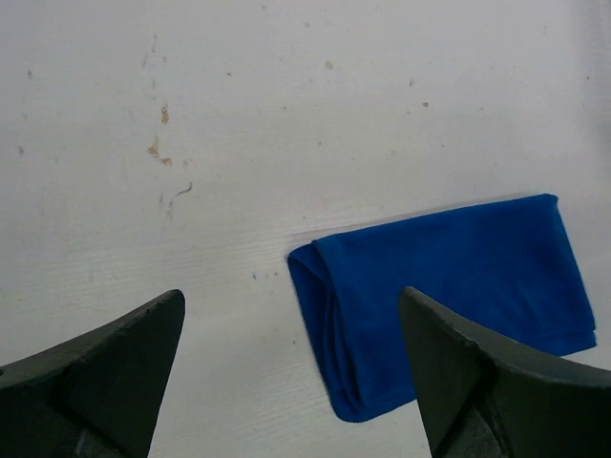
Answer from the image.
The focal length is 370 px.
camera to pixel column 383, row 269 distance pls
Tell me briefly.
The depth of pixel column 383, row 269 is 33 centimeters.
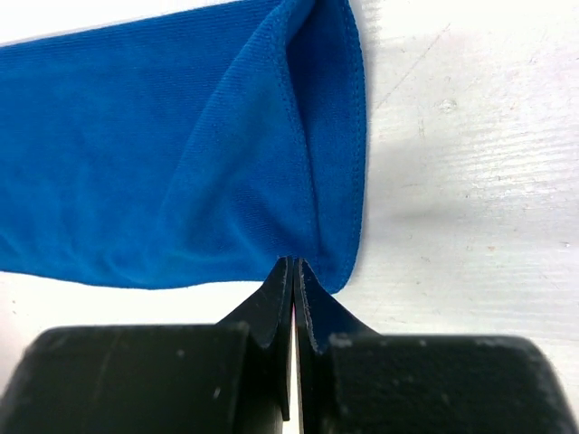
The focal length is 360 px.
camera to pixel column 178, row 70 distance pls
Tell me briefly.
The depth of pixel column 178, row 70 is 17 centimeters.
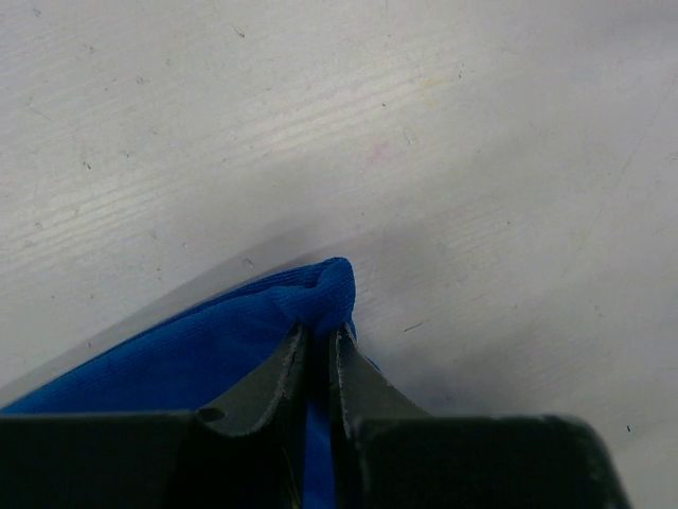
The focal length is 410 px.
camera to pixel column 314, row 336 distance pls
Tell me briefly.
The depth of pixel column 314, row 336 is 14 centimeters.
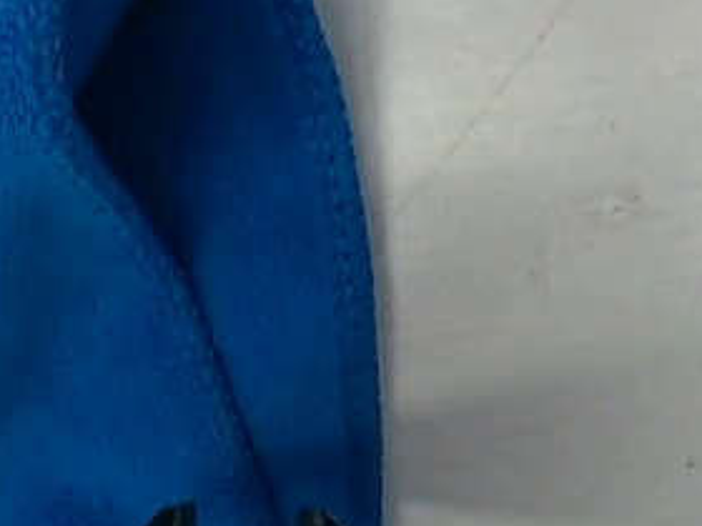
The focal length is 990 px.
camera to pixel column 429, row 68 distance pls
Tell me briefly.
The depth of pixel column 429, row 68 is 13 centimeters.
